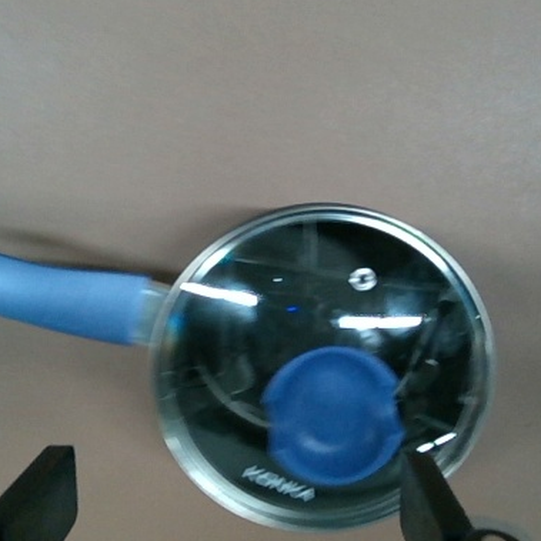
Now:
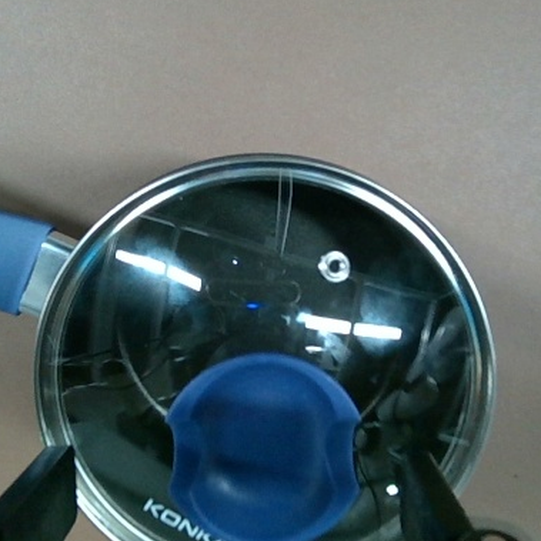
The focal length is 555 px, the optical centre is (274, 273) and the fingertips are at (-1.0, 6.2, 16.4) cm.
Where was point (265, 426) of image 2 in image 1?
[334, 397]
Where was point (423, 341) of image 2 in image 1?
[436, 323]
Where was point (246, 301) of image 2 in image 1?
[302, 312]
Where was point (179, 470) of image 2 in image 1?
[277, 435]
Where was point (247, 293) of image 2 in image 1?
[301, 305]
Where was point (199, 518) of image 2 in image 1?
[292, 470]
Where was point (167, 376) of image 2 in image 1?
[247, 373]
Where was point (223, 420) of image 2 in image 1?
[303, 396]
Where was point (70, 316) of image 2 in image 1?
[174, 340]
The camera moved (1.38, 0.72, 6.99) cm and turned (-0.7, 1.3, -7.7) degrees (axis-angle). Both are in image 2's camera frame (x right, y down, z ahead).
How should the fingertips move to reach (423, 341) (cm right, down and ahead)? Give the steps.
In image 1: (436, 323)
Lens distortion: small
Without the rotation = (436, 323) rotated by (0.7, -1.3, 7.7) degrees = (415, 336)
Shift in x = 415 − 423 = -8 px, too small to triangulate
Estimated depth ≈ 19.8 cm
Right of the camera = (x − centre x) × depth ÷ focal length = (423 − 274) × 19.8 ÷ 555 = 5.3 cm
Down from the camera = (y − centre y) × depth ÷ focal length = (341 − 273) × 19.8 ÷ 555 = 2.4 cm
Offset = (right, down, depth) − fingertips = (5.3, 2.4, 19.8) − (-1.0, 6.2, 16.4) = (6.3, -3.8, 3.4) cm
Between the fingers? no
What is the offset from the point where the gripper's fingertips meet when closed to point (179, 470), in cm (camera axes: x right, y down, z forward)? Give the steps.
In image 1: (277, 435)
Lens distortion: small
Without the rotation = (277, 435) rotated by (0.7, -1.3, 7.7) degrees = (243, 426)
Shift in x = 243 − 179 = 64 px
Pixels from centre = 243 − 274 = -31 px
Depth = (focal length × move right − pixels from centre × move ahead) ÷ shift = (555 × 1.38 − (-31) × 6.99) ÷ 64 = (765.9 − (-216.69)) ÷ 64 = 982.59 ÷ 64 = 15.4 cm
Right of the camera = (x − centre x) × depth ÷ focal length = (179 − 274) × 15.4 ÷ 555 = -2.6 cm
Down from the camera = (y − centre y) × depth ÷ focal length = (470 − 273) × 15.4 ÷ 555 = 5.5 cm
Offset = (right, down, depth) − fingertips = (-2.6, 5.5, 15.4) − (-1.0, 6.2, 16.4) = (-1.6, -0.7, -1.0) cm
Between the fingers? yes
